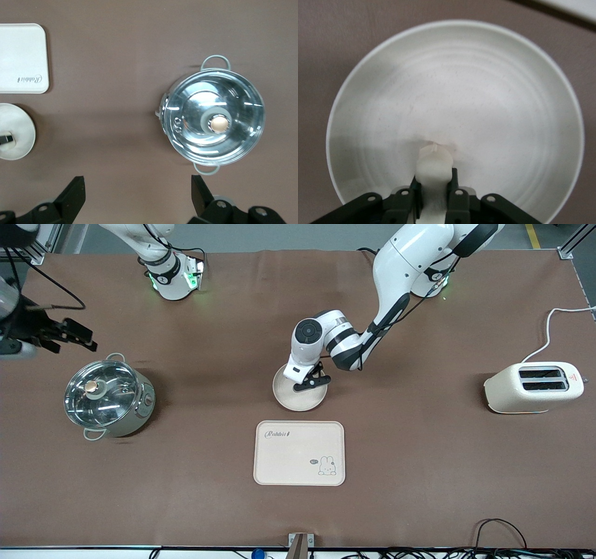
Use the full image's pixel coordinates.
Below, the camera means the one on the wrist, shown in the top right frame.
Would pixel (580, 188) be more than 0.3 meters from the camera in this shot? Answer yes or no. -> No
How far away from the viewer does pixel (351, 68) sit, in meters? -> I'd say 0.152 meters.
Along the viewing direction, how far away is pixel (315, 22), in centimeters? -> Around 14.4 centimeters.
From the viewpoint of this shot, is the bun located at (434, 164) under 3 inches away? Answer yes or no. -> No
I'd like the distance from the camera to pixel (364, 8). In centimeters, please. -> It's about 14.3 centimeters away.
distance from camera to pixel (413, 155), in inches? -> Pixel (413, 155) sits about 6.6 inches away.
